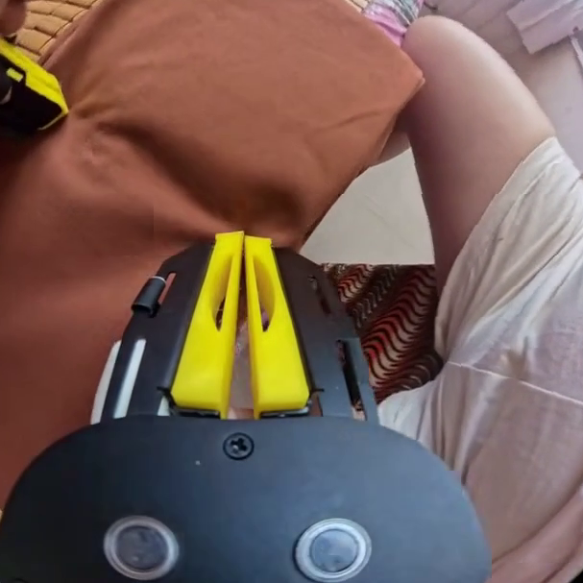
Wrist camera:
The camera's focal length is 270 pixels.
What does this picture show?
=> It shows a black and yellow gripper over a brown cloth, next to a seated person in pale clothing.
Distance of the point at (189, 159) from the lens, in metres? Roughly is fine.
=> Roughly 0.19 m
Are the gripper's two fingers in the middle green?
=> No, they're yellow.
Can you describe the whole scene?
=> A black gripper with two yellow fingers is held over a piece of brown cloth that is spread out. A person's bare knee and pale clothing are on the right, with a patch of dark wavy-patterned fabric beside them. Part of another black and yellow device shows at the upper left.
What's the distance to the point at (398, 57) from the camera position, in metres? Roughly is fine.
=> Roughly 0.24 m
